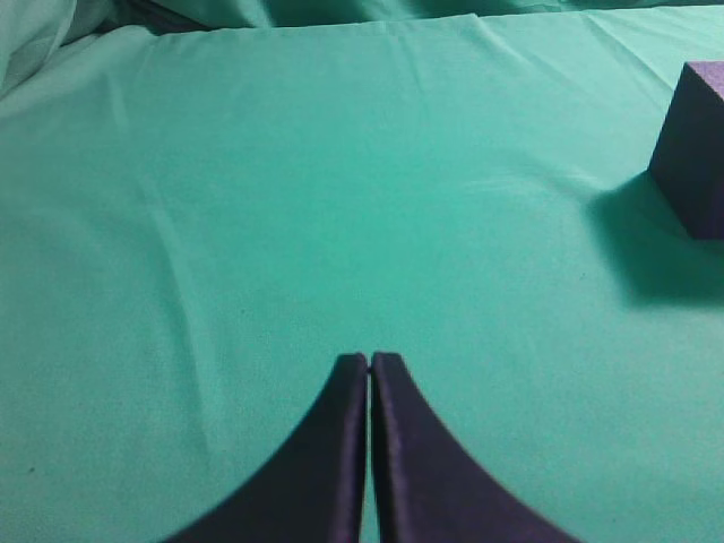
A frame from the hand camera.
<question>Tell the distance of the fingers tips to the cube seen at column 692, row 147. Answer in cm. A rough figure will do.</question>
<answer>30 cm</answer>
